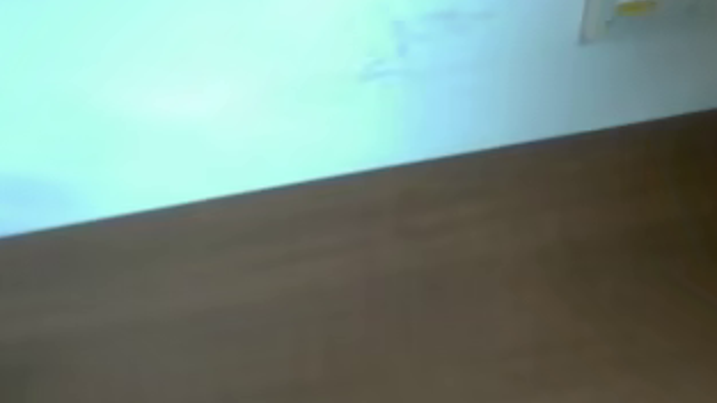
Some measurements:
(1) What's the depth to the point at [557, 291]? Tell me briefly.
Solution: Maybe 73.4 centimeters.
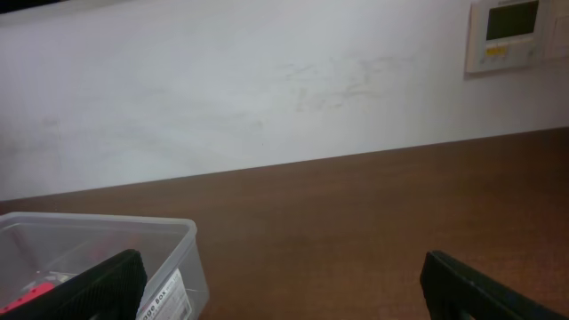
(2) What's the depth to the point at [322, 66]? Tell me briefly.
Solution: Maybe 54.8 centimeters.
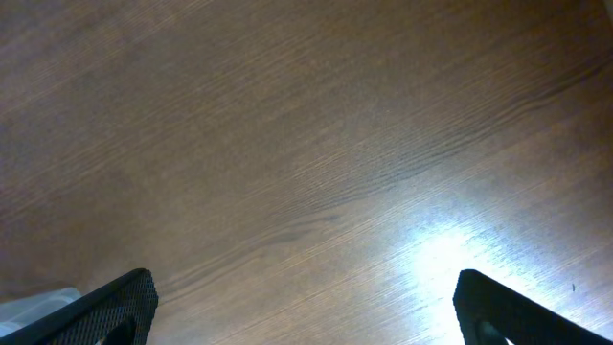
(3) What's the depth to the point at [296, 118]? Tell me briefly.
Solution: Maybe 35.0 centimeters.
